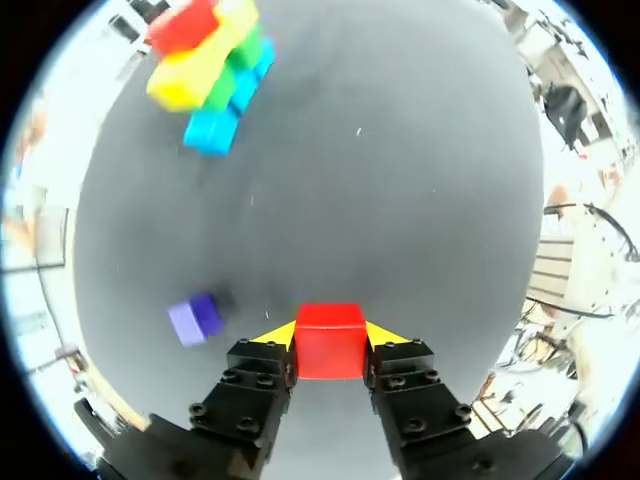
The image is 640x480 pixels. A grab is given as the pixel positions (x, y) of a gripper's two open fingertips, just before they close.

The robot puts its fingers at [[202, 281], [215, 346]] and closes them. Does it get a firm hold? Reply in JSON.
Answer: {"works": true}

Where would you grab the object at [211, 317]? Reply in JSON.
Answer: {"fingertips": [[183, 275], [231, 352]]}

